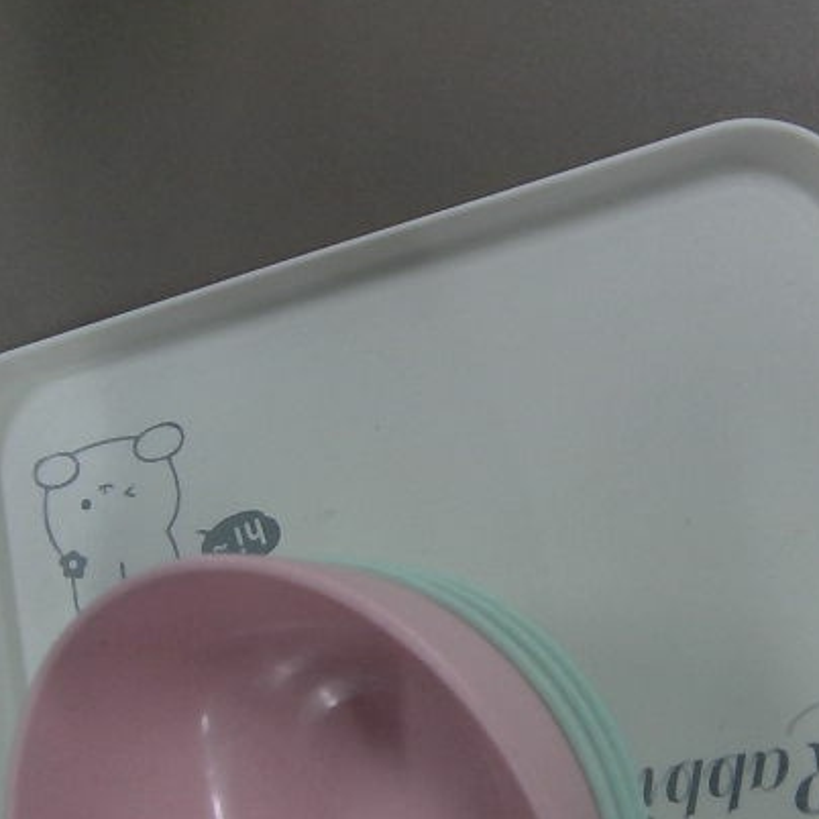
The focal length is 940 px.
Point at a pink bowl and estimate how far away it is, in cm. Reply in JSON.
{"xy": [280, 758], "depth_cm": 25.6}
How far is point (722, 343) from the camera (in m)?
0.263
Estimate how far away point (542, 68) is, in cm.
28.8
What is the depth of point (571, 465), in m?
0.272
